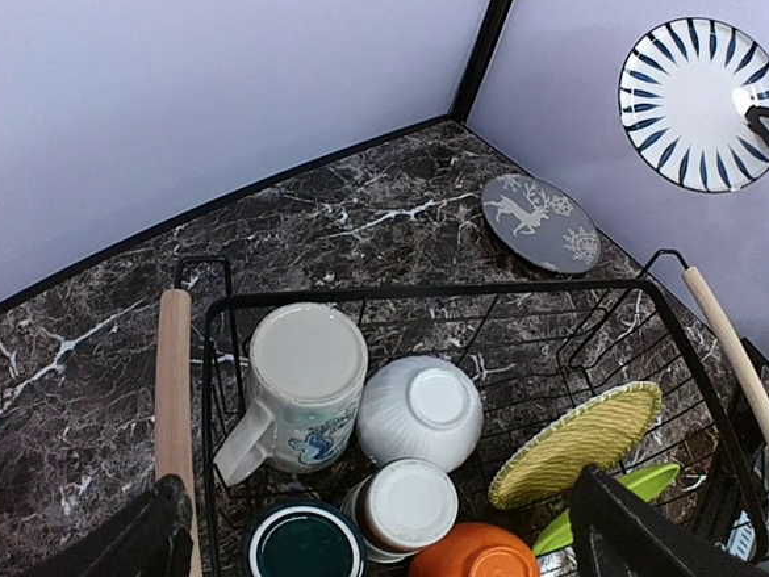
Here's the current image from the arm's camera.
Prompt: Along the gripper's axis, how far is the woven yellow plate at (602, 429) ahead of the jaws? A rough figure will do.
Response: ~20 centimetres

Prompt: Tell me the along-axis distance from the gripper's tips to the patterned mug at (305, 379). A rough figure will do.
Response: ~15 centimetres

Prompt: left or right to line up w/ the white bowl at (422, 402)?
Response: right

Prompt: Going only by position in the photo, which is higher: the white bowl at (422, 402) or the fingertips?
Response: the white bowl at (422, 402)

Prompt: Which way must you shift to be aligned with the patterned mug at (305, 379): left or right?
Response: left

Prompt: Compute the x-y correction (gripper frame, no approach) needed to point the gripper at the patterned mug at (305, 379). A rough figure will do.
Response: 4 centimetres to the left, then 8 centimetres down

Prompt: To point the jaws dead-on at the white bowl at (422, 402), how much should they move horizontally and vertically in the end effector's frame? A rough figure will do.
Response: 4 centimetres to the right, then 16 centimetres down

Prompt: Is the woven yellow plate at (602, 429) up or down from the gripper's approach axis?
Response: down

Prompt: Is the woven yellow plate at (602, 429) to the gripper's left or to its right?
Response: right

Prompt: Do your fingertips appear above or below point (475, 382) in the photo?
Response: below

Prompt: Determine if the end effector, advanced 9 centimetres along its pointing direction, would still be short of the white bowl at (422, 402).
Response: yes

